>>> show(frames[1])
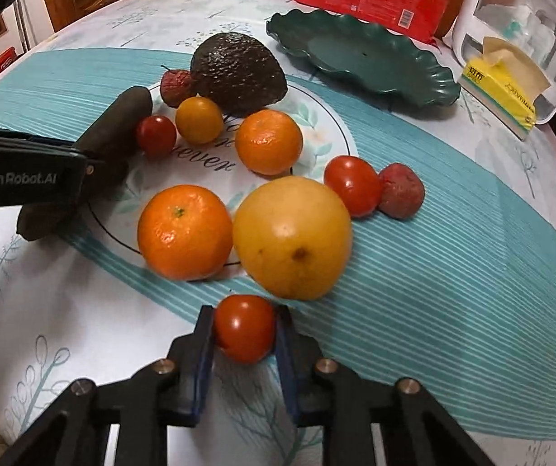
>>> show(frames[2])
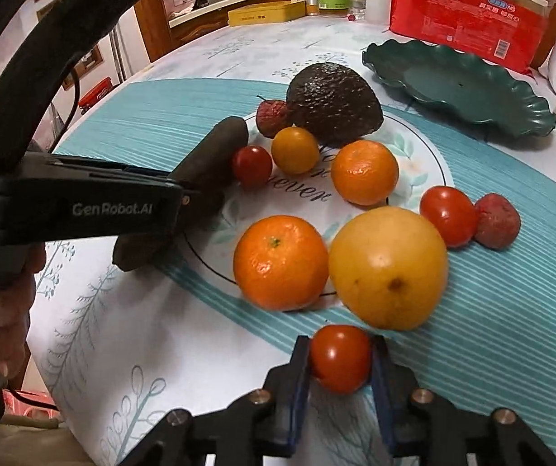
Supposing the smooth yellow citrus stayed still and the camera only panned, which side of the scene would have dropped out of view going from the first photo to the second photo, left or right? right
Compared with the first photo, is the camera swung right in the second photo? no
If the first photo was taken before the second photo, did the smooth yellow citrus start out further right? no
